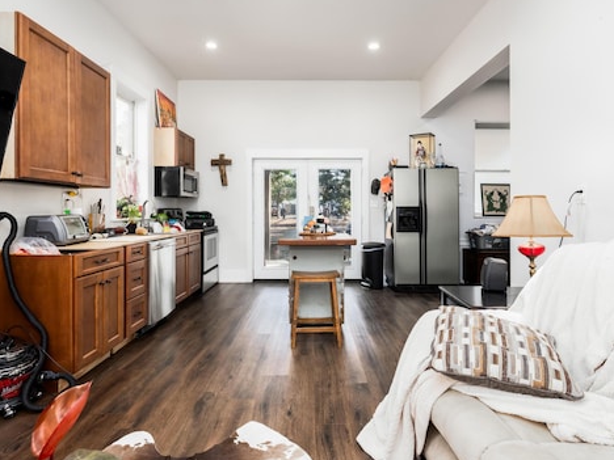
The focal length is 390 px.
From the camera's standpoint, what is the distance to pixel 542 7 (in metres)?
2.94

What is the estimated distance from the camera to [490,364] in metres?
1.45

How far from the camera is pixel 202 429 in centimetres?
212

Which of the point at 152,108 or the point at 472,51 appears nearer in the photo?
the point at 472,51

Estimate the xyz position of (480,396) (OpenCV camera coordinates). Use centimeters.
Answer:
(65, 63, 146)

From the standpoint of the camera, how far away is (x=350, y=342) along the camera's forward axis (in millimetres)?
3491

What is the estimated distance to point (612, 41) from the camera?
88.5 inches

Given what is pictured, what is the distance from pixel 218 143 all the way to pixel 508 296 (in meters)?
5.03

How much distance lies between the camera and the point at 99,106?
3.31 meters

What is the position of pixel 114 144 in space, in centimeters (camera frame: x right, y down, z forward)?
(-217, -97, 437)

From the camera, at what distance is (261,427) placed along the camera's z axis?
6.94 ft

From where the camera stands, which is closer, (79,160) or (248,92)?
(79,160)

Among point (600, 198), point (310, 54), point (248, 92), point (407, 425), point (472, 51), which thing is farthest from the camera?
point (248, 92)

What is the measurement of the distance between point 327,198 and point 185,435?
186 inches

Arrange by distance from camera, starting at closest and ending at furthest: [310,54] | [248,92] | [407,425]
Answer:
[407,425] → [310,54] → [248,92]

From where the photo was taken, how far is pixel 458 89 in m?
4.79

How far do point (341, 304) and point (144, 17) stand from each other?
3781 mm

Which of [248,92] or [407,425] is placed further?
[248,92]

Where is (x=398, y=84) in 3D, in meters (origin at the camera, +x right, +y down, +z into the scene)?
(1.49, -2.39, 6.24)

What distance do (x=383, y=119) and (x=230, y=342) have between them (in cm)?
439

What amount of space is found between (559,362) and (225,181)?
17.9 feet

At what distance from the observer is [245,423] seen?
7.10 feet

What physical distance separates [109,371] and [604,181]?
3.61 metres
